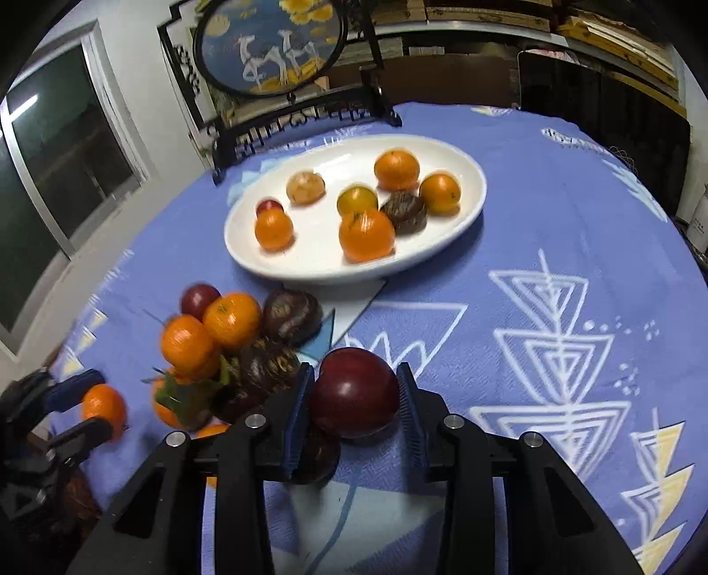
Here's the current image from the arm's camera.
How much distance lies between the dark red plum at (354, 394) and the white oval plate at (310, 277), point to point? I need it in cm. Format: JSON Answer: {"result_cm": 8.8}
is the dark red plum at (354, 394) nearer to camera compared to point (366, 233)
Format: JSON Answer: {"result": true}
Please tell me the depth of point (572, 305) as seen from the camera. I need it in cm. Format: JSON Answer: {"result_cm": 14.8}
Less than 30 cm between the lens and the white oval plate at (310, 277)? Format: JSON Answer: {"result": true}
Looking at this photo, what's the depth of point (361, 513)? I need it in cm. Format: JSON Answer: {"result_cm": 10.5}
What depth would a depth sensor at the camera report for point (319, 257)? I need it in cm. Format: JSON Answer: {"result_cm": 22.4}
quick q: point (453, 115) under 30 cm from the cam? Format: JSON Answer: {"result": false}
